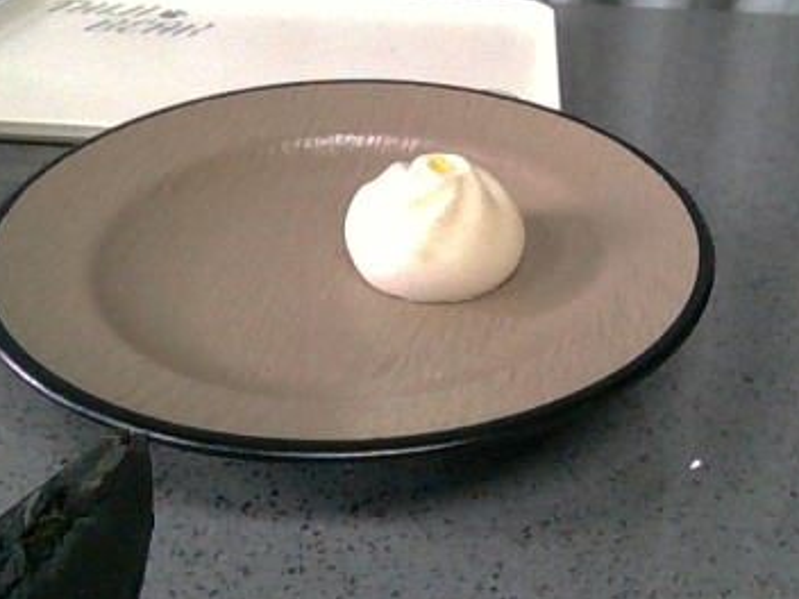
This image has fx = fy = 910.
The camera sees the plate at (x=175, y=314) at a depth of 280 millimeters.
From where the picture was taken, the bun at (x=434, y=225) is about 274 millimeters away.
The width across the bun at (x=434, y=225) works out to 54 millimeters.
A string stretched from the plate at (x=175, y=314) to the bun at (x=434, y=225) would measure 85 millimeters.
